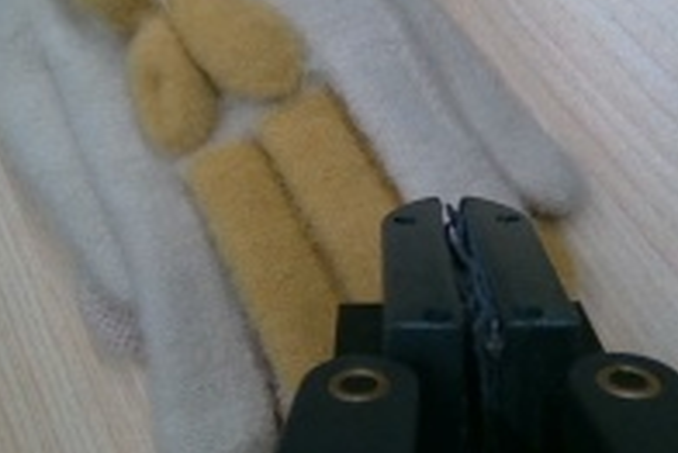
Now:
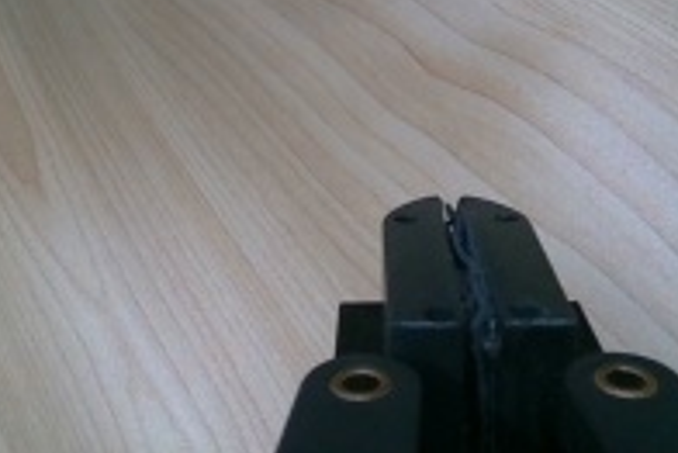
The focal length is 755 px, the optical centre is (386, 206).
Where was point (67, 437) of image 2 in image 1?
hidden
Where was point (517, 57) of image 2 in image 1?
out of view
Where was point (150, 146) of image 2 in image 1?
out of view
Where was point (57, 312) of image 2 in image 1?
hidden
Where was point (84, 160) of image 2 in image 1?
out of view
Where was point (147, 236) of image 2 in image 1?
hidden
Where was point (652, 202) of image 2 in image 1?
out of view
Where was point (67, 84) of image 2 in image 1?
out of view
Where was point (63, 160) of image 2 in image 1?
out of view
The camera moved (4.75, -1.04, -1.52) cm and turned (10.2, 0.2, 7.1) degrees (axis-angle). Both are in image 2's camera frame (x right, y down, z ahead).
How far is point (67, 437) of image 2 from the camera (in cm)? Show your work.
In image 1: hidden, so can't triangulate
Depth ≈ 18.3 cm
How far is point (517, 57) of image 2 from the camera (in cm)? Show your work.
In image 1: out of view, so can't triangulate
Depth ≈ 20.3 cm
